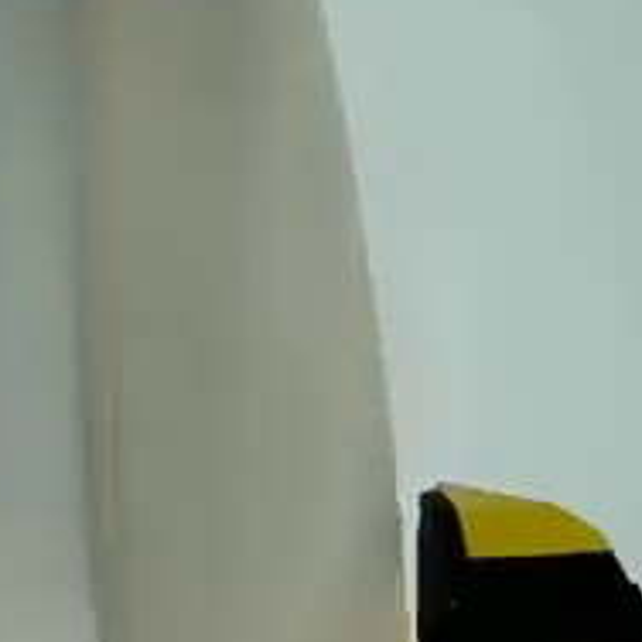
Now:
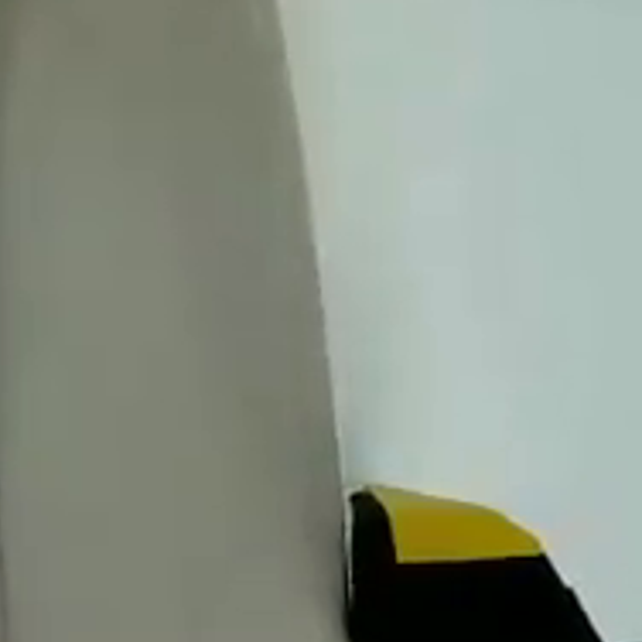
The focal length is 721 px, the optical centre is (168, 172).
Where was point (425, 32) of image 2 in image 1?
hidden
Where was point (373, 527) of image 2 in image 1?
on the gripper
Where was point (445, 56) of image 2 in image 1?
out of view
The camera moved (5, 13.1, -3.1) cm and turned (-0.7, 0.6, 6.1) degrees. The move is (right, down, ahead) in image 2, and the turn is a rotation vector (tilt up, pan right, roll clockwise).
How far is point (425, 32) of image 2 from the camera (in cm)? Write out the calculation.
Match in image 1: hidden, so can't triangulate
Depth by eye: about 15.6 cm
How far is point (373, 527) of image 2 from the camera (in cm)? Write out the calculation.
Match in image 1: it moves with the camera, so can't triangulate
Depth by eye: about 9.0 cm
